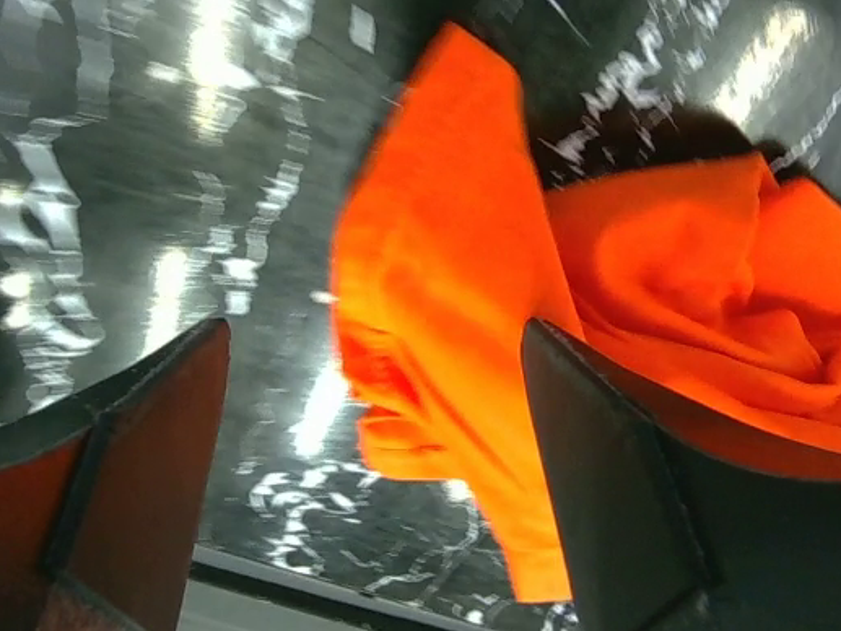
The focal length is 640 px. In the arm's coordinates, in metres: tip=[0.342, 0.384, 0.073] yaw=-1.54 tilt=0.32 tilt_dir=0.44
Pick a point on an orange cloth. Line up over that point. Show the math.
Orange cloth: pixel (723, 283)
Where the gripper would land: (389, 256)
Offset right in the image ≈ 0.091 m
Offset up in the image ≈ -0.006 m
Image right, in the arm's axes = (cos(yaw), sin(yaw)) = (cos(-1.54), sin(-1.54)) = (0.031, -1.000)
Image up, in the arm's axes = (-sin(yaw), cos(yaw)) = (1.000, 0.031)
Move = offset right × image right + offset up × image up = 0.091 × (0.031, -1.000) + (-0.006) × (1.000, 0.031) = (-0.003, -0.091) m
Target = tip + move = (0.342, 0.384) + (-0.003, -0.091) = (0.339, 0.293) m
Length of the move = √((-0.003)² + (-0.091)²) = 0.091 m
Lined up already (within 0.02 m)? 0.091 ≥ 0.02, so no
